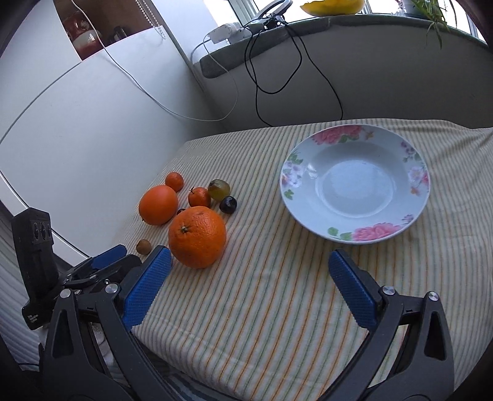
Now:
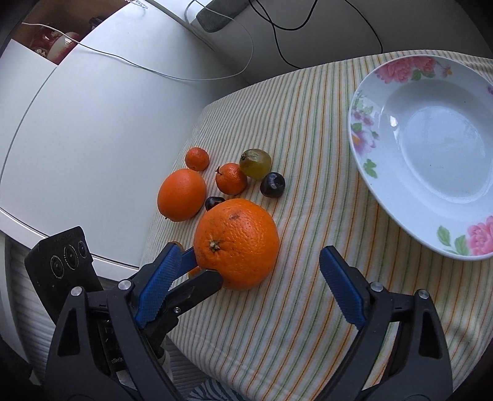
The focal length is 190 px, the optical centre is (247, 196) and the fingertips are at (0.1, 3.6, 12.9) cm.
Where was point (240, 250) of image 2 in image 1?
[200, 232]
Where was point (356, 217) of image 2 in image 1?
[280, 226]
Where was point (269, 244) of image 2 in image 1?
[220, 233]
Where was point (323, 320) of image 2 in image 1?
[253, 291]
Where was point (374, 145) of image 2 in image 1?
[296, 182]
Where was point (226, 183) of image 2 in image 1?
[195, 200]
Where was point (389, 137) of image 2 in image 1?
[309, 179]
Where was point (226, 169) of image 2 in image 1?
[197, 190]
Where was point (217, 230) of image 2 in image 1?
[188, 220]
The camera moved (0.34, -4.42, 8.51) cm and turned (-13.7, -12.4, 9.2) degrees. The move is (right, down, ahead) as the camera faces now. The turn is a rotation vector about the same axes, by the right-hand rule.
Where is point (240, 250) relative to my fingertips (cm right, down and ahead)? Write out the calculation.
Same point in image 1: (200, 232)
Lens distortion: small
With the camera's turn undone = (200, 232) rotated by (13.7, 12.4, -9.2) degrees = (245, 189)
Parallax in y = 189 − 250 = -61 px
Pixels from centre = 189 − 196 = -7 px
Depth = (focal length × move down − pixels from centre × move ahead) / parallax = (190 × (-4.42) − (-7) × 8.51) / (-61) = (-839.8 − (-59.57)) / (-61) = -780.23 / (-61) = 12.8 cm
Right of the camera = (x − centre x) × depth / focal length = (240 − 247) × 12.8 / 190 = -0.5 cm
Down from the camera = (y − centre y) × depth / focal length = (250 − 196) × 12.8 / 190 = 3.6 cm
Offset = (right, down, depth) − fingertips = (-0.5, 3.6, 12.8) − (0.1, 3.6, 12.9) = (-0.6, 0.0, -0.1) cm
Is that point where the fingertips would close? yes
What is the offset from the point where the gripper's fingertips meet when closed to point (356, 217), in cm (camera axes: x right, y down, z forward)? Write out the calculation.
Same point in image 1: (280, 226)
Lens distortion: large, but it mostly cancels out here
With the camera's turn undone = (280, 226) rotated by (13.7, 12.4, -9.2) degrees = (325, 171)
Parallax in y = 171 − 217 = -46 px
Pixels from centre = 171 − 196 = -25 px
Depth = (focal length × move down − pixels from centre × move ahead) / parallax = (190 × (-4.42) − (-25) × 8.51) / (-46) = (-839.8 − (-212.75)) / (-46) = -627.05 / (-46) = 13.6 cm
Right of the camera ≈ 8.9 cm
Down from the camera ≈ 1.7 cm
Offset = (right, down, depth) − fingertips = (8.9, 1.7, 13.6) − (0.1, 3.6, 12.9) = (8.8, -1.9, 0.7) cm
Is that point where the fingertips would close? no
